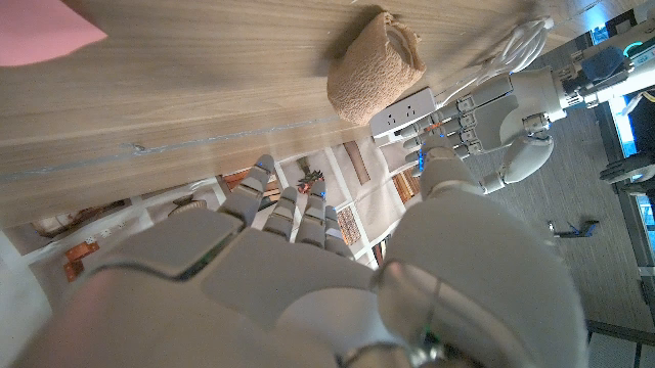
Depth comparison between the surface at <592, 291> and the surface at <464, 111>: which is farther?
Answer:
surface at <592, 291>
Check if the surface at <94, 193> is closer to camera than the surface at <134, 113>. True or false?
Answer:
false
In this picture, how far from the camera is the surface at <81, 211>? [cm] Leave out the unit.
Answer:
44.1
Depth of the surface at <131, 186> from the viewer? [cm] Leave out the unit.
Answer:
40.3
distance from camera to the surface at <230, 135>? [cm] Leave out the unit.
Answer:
33.5
